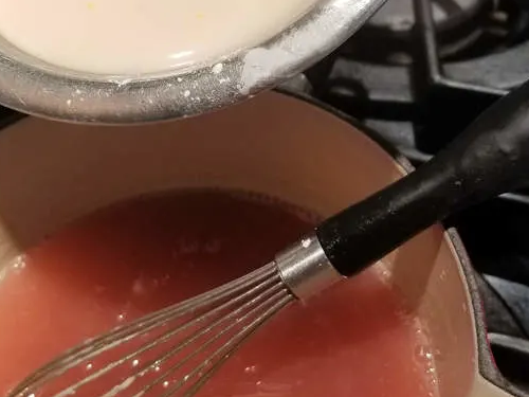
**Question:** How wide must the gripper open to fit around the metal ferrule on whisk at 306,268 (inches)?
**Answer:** 0.6 in

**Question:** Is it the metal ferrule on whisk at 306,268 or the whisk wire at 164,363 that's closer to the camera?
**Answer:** the metal ferrule on whisk

